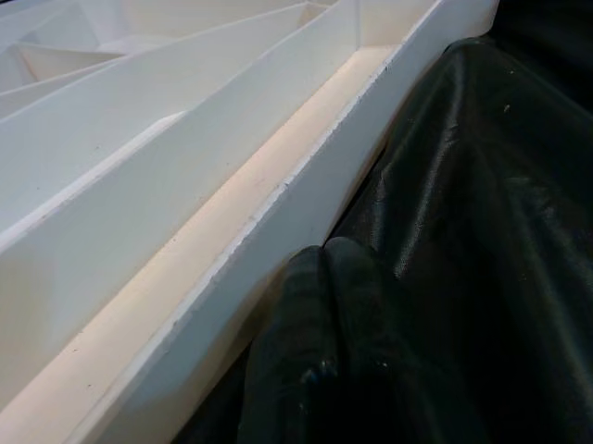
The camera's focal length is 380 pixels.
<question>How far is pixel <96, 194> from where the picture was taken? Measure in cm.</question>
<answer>7.8 centimeters</answer>
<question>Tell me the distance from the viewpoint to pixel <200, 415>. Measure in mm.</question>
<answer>78 millimeters</answer>
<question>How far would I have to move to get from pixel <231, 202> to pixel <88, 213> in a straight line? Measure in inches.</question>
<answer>1.6 inches</answer>
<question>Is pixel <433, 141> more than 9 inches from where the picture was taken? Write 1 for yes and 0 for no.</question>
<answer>0</answer>
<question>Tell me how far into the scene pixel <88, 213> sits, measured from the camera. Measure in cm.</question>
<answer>8.0 centimeters</answer>
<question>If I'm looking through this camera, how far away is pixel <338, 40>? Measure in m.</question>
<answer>0.176 meters</answer>
